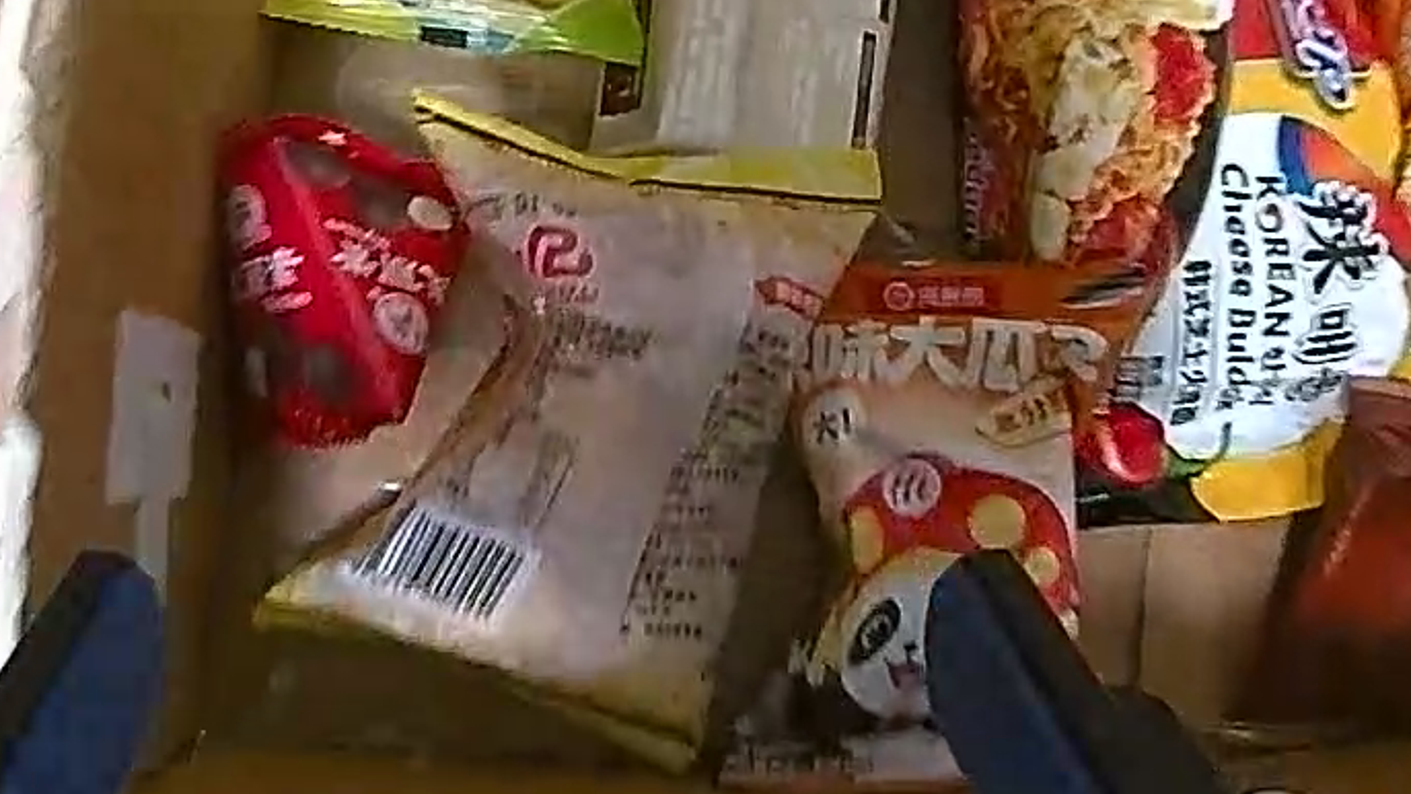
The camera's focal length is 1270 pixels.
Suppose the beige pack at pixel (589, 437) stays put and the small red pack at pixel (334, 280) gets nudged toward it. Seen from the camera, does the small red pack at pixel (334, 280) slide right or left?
right
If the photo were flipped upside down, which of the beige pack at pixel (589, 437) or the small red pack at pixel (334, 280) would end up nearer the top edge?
the beige pack
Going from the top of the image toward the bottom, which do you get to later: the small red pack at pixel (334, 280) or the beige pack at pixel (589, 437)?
the beige pack
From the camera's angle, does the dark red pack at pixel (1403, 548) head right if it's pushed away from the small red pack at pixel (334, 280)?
yes
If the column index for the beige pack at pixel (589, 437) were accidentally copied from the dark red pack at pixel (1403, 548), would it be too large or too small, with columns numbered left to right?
too large
